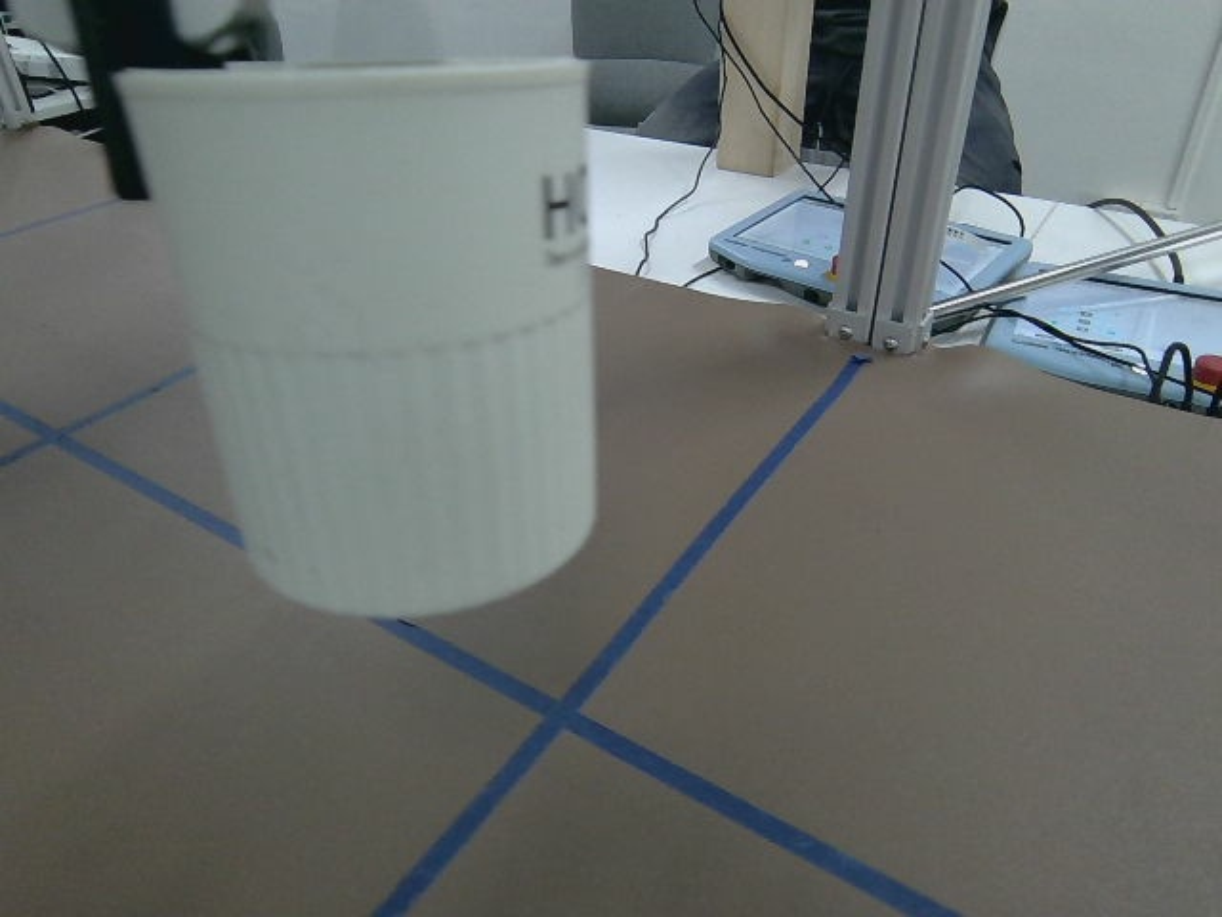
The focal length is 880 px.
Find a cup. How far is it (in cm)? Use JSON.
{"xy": [375, 224], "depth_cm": 13.7}
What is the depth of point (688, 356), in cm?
62.7
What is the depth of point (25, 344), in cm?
66.4
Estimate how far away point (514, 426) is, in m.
0.164
